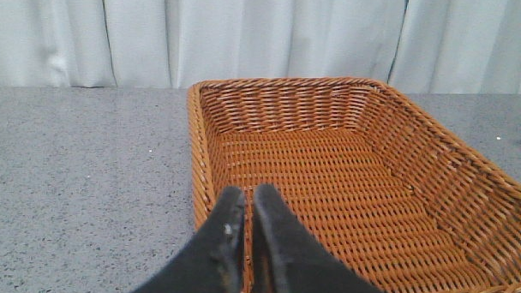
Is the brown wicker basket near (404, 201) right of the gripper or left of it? Right
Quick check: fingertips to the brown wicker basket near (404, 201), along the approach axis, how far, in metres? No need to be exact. About 0.24 metres
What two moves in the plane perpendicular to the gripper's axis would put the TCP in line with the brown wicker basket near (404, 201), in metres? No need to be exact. Right 0.15 metres / down 0.14 metres
